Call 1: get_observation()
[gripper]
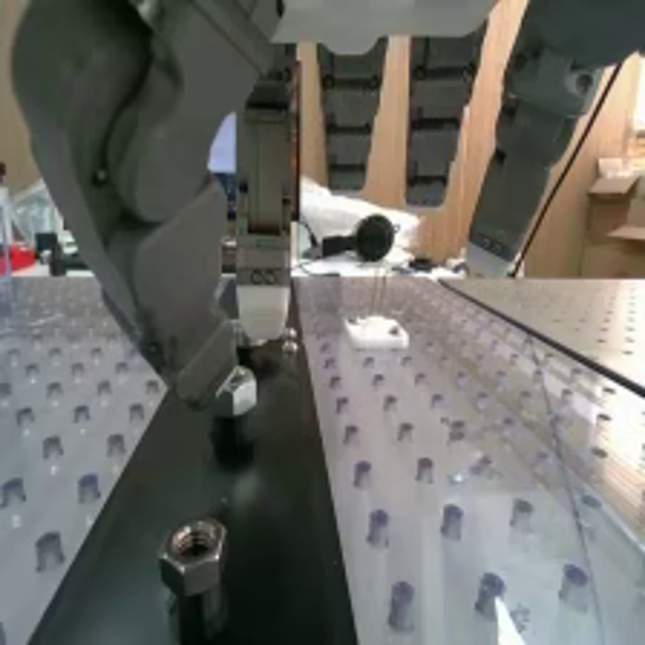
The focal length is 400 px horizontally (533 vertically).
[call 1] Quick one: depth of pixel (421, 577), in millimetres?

108 mm

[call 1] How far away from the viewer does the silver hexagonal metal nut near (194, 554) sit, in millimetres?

86 mm

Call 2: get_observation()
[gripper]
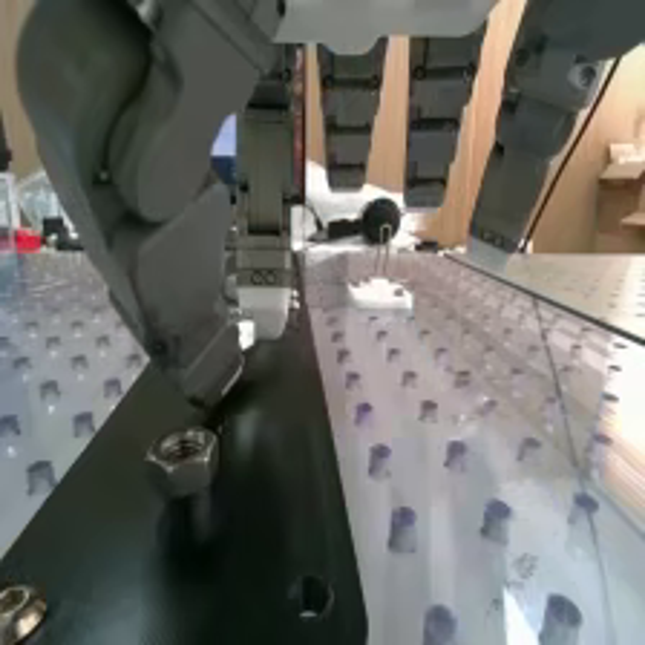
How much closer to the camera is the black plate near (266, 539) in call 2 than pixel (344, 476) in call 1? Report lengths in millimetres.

63 mm

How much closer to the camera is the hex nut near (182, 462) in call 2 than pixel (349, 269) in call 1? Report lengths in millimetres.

902 mm

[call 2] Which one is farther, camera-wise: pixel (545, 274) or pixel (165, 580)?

Pixel (545, 274)

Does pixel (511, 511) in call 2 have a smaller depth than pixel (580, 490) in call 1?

Yep

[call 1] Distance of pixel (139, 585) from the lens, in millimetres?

94 mm

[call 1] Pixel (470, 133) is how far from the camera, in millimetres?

2745 mm

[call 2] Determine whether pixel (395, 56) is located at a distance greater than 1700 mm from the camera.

Yep

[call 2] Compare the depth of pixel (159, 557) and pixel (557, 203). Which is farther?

Pixel (557, 203)

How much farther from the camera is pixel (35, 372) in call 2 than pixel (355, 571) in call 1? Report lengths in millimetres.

59 mm

